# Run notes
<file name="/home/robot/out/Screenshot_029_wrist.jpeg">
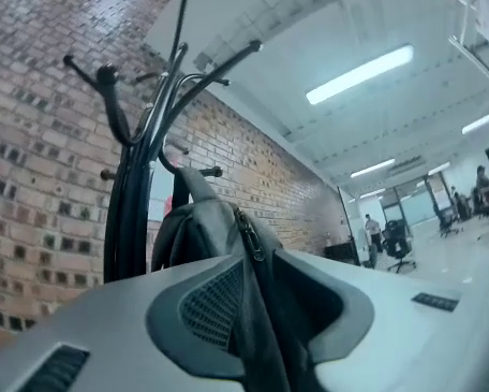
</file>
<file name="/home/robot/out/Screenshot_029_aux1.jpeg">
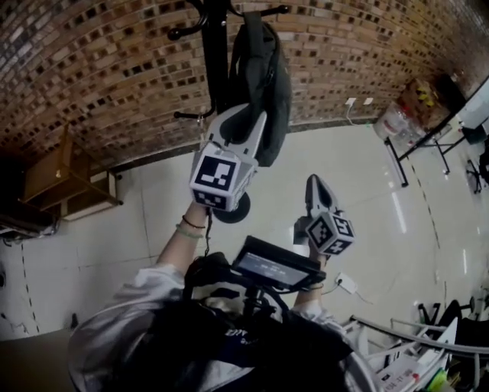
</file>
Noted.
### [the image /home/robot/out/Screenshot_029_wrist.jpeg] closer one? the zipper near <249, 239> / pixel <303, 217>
The zipper near <249, 239>

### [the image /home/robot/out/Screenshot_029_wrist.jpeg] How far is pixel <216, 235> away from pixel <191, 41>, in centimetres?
132.7 cm

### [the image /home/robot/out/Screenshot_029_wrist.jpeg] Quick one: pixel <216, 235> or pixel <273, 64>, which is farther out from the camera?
Pixel <273, 64>

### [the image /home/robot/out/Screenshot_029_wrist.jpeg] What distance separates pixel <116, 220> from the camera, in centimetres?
17.1 cm

